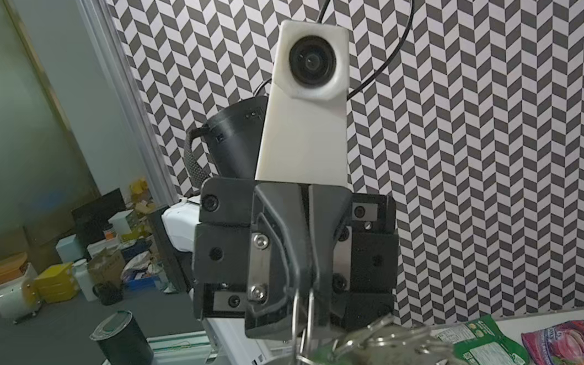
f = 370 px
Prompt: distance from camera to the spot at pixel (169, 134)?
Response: approx. 693 mm

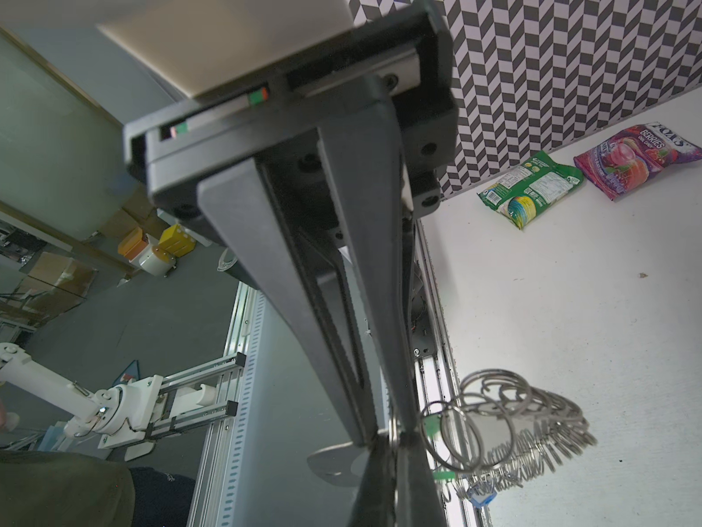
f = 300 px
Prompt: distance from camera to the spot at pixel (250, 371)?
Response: approx. 719 mm

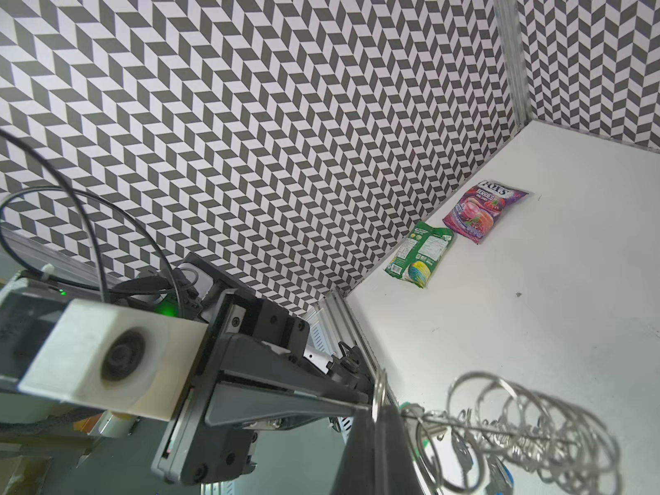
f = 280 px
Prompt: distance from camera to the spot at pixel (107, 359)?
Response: approx. 115 mm

